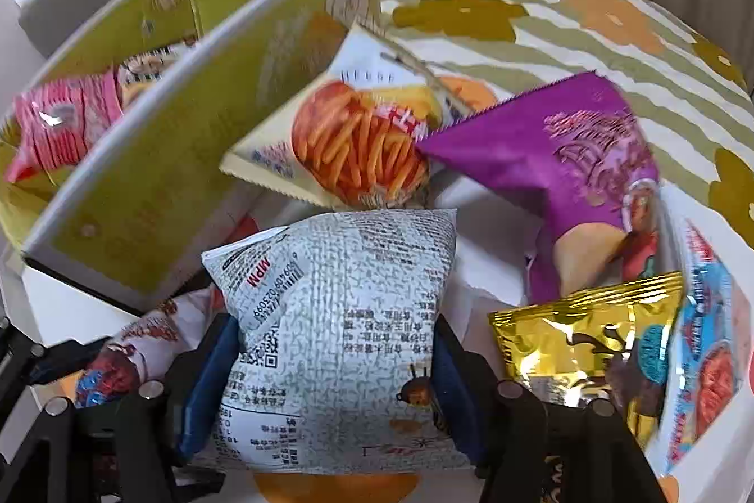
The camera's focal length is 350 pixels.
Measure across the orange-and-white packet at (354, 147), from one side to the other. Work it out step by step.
Real span ≈ 7.6 cm
Edge pixels: (299, 93), (408, 201)
Span in pixels = √((408 − 299)² + (201 − 93)²) = 153 px
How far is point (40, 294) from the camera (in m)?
0.265
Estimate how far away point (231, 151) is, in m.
0.171
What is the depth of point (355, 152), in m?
0.157
